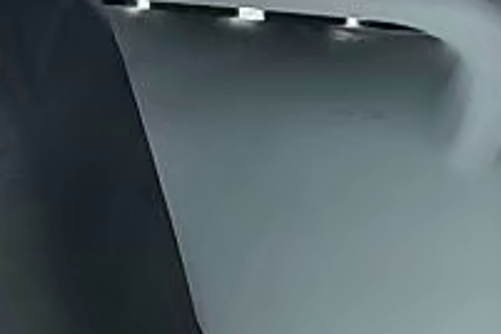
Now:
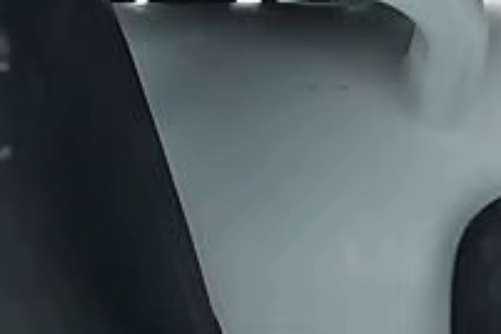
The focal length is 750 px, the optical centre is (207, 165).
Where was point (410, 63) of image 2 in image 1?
moved
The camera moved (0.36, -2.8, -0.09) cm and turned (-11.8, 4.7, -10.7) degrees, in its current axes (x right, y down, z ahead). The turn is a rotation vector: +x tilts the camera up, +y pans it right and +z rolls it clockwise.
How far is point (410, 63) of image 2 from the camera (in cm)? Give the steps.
Match in image 1: it moved, so can't triangulate
Estimated depth ≈ 8.0 cm
